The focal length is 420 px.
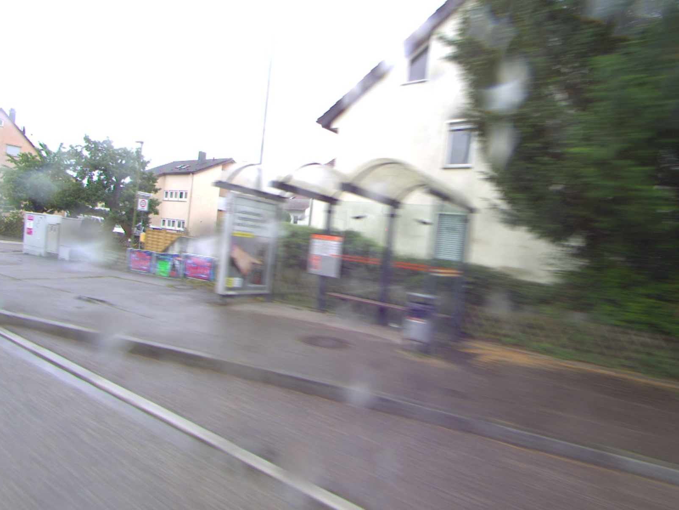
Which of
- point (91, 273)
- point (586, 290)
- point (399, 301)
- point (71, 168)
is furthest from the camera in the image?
point (71, 168)

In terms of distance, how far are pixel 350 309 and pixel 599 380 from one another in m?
4.78

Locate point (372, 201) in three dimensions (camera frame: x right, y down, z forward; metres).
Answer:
(0.58, -0.89, 7.26)

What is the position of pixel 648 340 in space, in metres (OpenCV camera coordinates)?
(4.50, 1.19, 5.82)

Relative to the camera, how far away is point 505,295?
727 cm

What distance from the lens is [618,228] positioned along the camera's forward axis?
217 inches

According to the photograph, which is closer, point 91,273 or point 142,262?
point 91,273

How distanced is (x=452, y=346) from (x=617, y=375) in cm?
240

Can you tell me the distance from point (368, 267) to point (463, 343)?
2.63m

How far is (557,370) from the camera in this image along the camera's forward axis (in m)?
5.86

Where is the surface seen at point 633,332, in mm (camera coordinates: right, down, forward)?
(4449, 1133, 6050)

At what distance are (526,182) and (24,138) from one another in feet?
173

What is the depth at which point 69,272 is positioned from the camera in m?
12.2

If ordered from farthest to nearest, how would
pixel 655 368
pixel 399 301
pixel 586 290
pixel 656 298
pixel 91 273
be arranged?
pixel 91 273, pixel 399 301, pixel 586 290, pixel 656 298, pixel 655 368

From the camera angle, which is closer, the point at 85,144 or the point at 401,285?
the point at 401,285

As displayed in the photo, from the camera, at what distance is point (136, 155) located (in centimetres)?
3413

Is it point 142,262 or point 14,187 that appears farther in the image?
point 14,187

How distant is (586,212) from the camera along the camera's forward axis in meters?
5.61

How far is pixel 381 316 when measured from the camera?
7929mm

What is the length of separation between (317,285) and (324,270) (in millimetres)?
828

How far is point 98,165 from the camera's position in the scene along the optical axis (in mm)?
32011

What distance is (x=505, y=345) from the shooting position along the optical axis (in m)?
6.90

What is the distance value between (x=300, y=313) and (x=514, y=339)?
4198 mm
